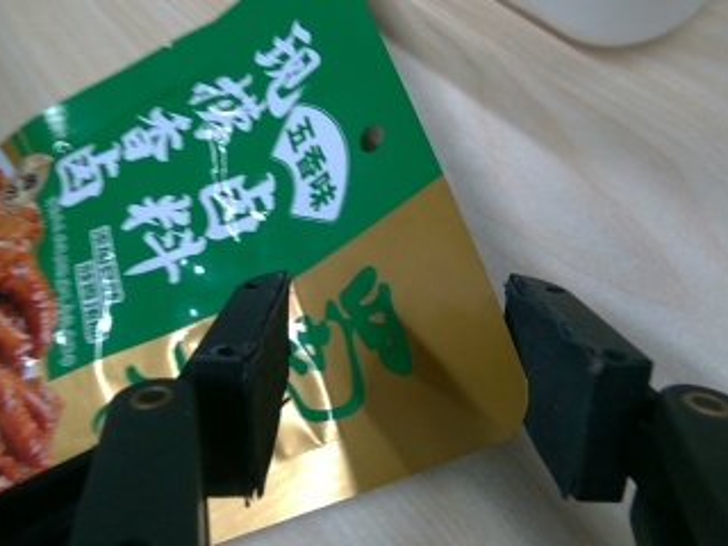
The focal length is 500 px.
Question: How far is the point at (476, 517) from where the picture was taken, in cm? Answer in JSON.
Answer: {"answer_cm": 12.0}

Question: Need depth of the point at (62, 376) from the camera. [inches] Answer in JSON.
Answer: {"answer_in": 5.8}

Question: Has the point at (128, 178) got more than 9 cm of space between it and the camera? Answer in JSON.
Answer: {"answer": true}

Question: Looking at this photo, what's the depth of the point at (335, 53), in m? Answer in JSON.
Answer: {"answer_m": 0.153}

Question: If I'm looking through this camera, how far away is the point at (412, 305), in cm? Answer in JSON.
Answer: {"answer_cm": 12.5}

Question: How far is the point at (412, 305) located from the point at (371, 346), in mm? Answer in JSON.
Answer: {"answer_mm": 15}

